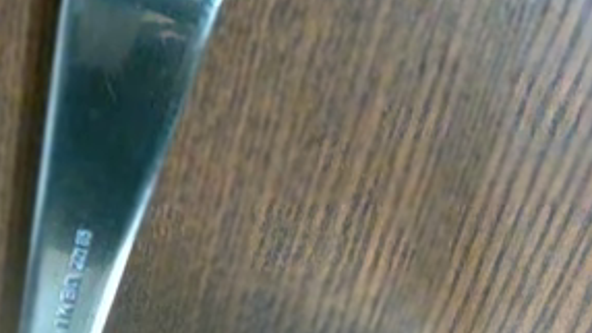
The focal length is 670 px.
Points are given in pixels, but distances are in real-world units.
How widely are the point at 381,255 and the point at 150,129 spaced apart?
0.039 metres

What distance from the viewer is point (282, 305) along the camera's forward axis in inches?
4.06

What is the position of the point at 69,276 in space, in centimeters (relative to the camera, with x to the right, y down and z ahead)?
(-3.2, 1.6, 9.2)

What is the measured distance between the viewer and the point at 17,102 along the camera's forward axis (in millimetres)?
87

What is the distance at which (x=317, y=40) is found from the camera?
0.088 metres

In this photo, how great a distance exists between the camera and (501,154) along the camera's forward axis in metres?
0.097

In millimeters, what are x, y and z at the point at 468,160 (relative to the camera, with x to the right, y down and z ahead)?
(23, -1, 97)

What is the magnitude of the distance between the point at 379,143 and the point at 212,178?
2.3 cm

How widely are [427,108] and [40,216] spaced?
54mm

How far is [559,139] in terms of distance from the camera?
0.097 metres

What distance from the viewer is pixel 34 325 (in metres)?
0.095

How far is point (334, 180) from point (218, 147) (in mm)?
17

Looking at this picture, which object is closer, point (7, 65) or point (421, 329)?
point (7, 65)

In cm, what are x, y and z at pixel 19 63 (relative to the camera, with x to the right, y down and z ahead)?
(-3.7, -1.4, 8.6)

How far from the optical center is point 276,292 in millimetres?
102

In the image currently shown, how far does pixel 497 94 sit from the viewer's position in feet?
0.307

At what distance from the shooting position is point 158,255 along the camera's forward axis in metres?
0.098
